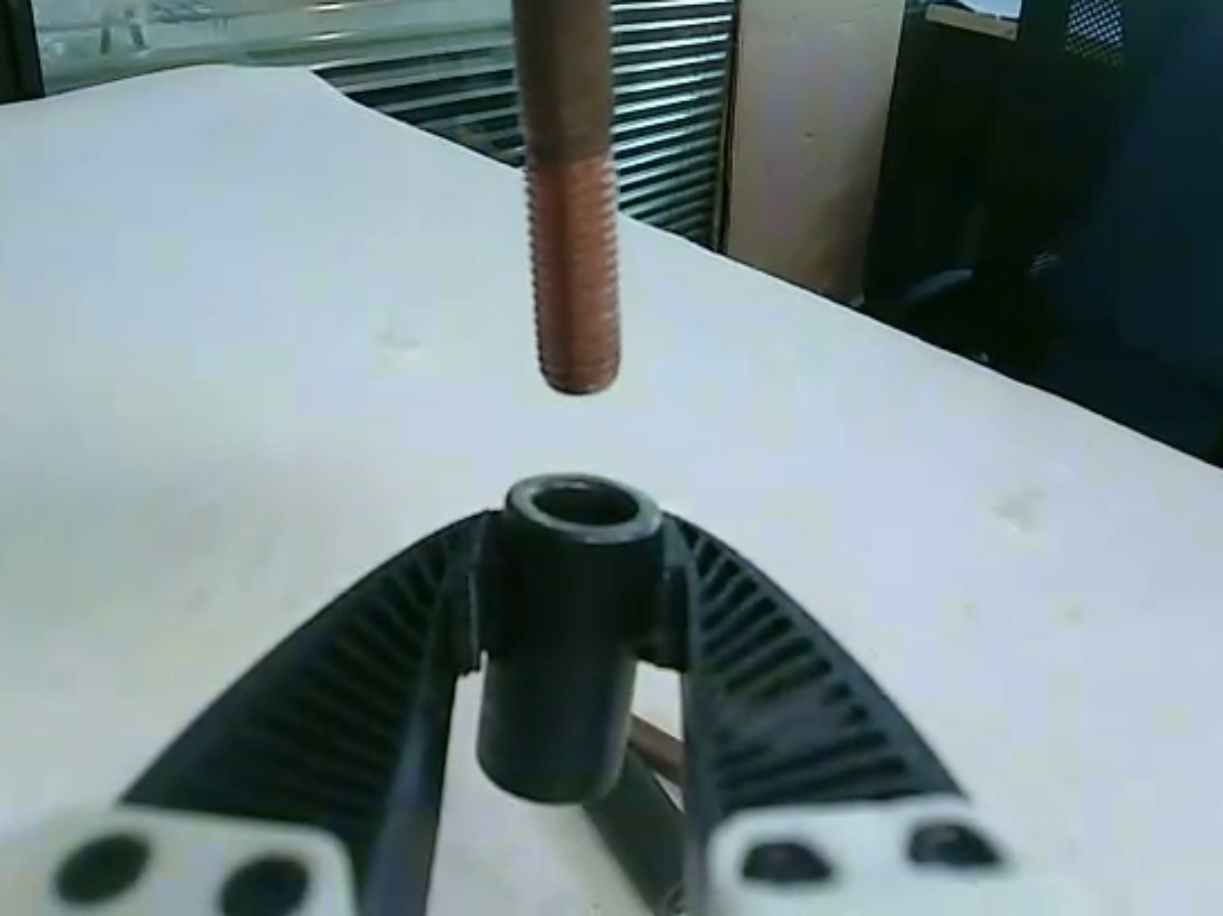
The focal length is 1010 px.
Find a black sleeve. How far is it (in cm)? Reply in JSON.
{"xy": [567, 628], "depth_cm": 12.2}
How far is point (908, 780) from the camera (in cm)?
8.6
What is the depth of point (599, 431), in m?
0.403
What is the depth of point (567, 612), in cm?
12.2
